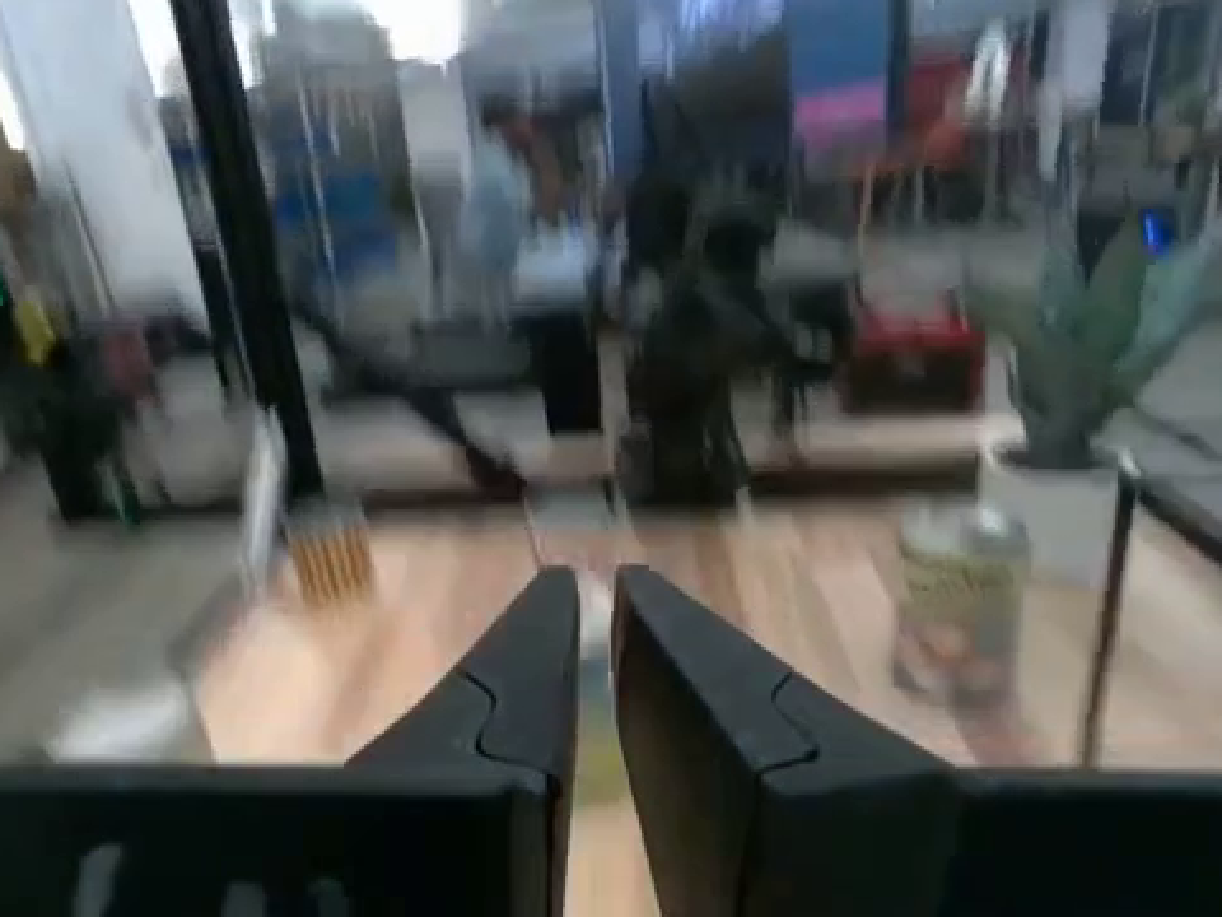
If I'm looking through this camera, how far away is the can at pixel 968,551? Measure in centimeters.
44.0 cm.

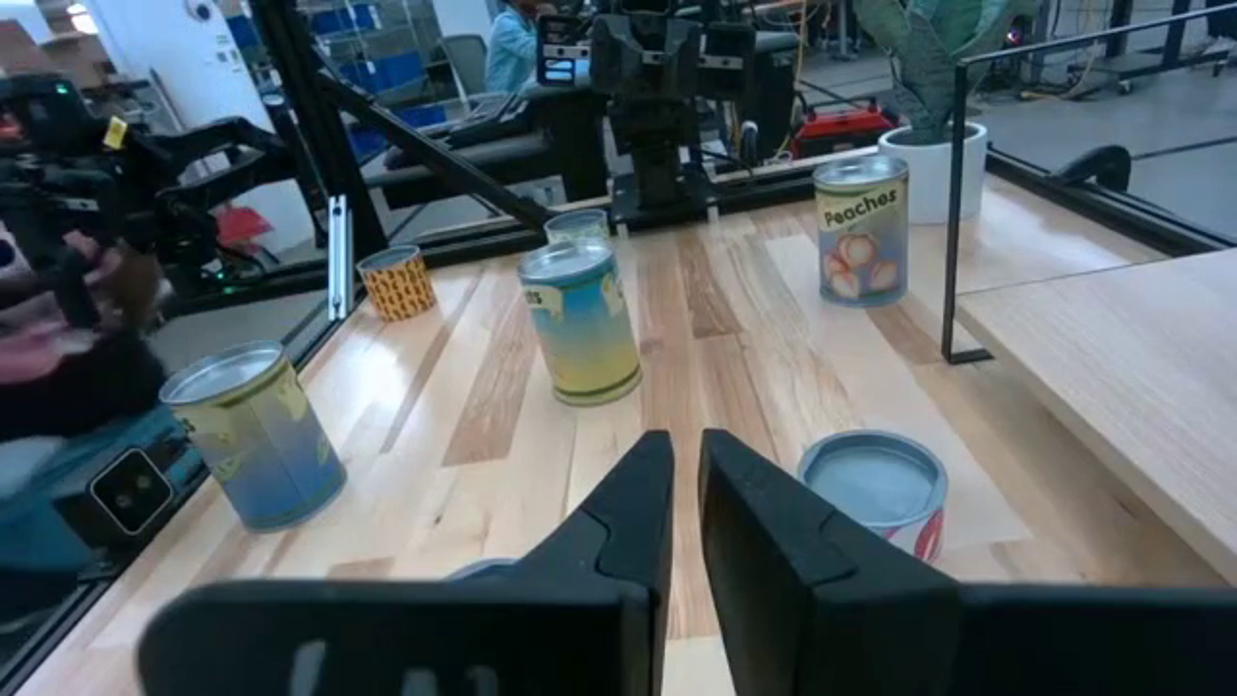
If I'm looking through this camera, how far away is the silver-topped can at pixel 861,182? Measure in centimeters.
44.1 cm.

